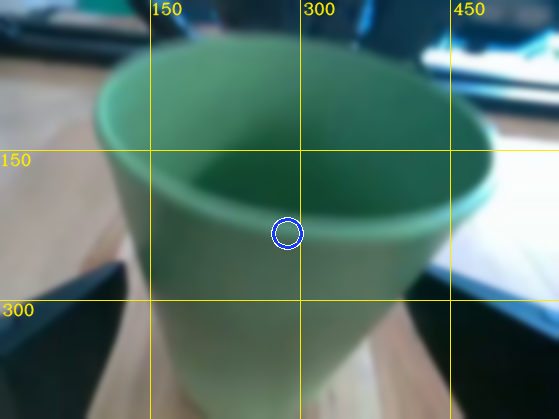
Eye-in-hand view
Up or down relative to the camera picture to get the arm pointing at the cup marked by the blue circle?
up

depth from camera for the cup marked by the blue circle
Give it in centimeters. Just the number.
5.6

